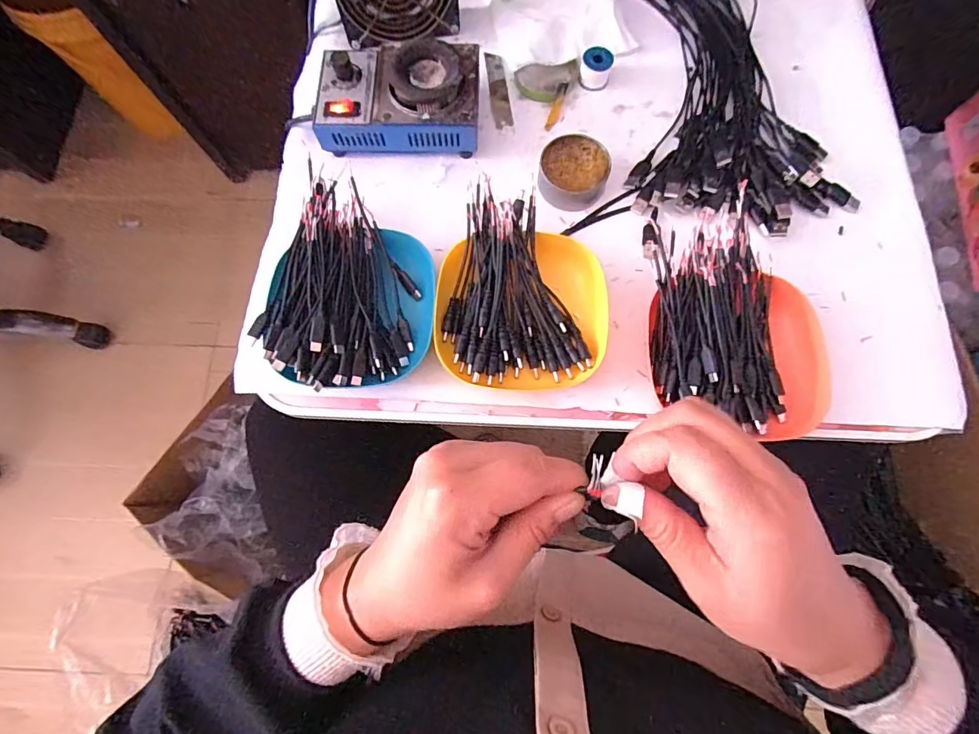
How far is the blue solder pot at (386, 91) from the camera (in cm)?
44.1
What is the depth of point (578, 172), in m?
0.422
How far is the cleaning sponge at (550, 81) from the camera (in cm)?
47.6
